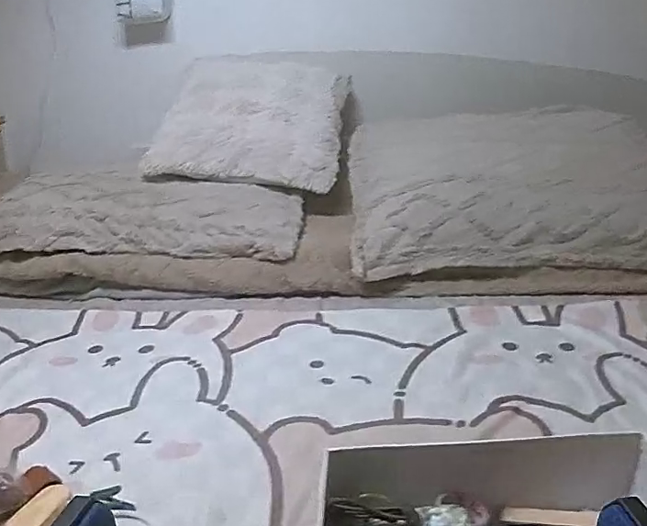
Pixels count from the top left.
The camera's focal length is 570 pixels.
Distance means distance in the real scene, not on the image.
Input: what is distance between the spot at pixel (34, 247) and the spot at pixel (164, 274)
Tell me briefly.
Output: Somewhere around 26.7 cm.
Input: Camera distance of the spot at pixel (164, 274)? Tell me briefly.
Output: It's about 96.7 cm away.
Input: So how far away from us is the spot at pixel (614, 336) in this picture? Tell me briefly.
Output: It's 75.6 cm away.
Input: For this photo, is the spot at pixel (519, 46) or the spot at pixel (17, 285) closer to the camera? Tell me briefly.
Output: Pretty sure it's the spot at pixel (17, 285).
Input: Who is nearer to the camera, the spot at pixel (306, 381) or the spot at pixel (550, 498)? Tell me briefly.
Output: That's the spot at pixel (550, 498).
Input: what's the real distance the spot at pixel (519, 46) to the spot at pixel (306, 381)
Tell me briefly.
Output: About 98.7 cm.
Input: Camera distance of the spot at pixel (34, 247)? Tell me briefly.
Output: 96.2 cm or so.
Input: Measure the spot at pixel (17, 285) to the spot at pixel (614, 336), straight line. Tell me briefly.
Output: 103.2 cm or so.
